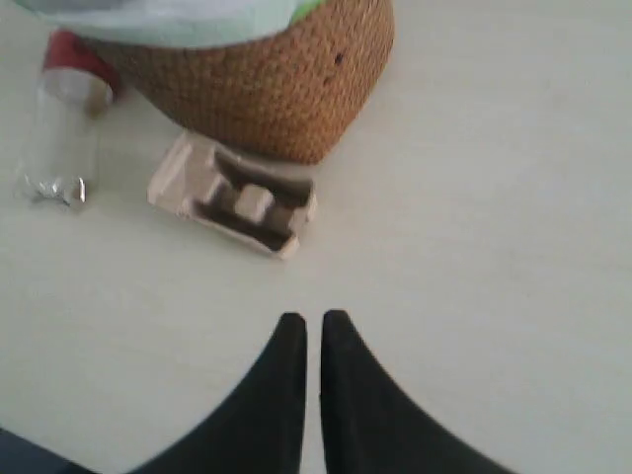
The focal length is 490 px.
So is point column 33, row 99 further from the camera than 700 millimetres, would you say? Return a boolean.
False

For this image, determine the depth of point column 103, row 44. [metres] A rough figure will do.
0.27

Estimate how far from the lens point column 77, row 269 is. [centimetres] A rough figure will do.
42

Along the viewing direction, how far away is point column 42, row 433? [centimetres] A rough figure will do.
37

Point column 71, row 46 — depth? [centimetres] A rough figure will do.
43

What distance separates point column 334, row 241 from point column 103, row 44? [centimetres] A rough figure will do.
21

